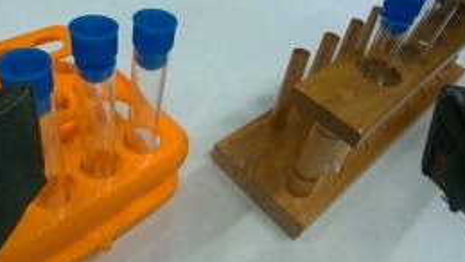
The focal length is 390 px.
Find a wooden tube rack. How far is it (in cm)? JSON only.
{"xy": [365, 112], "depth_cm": 16.4}
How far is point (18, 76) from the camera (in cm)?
11.5
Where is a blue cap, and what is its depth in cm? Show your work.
Position in the image: (94, 29)
Edge pixels: (93, 15), (93, 81)
Size in the image = 81 − 15 = 66 px
Real size ≈ 2.3 cm
Distance from the camera = focal length × real size / size in the image = 390 × 2.3 / 66 = 13.6 cm
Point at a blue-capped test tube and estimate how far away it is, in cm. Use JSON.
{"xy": [155, 24], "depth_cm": 14.3}
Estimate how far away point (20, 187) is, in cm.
7.9
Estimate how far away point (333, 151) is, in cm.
18.6
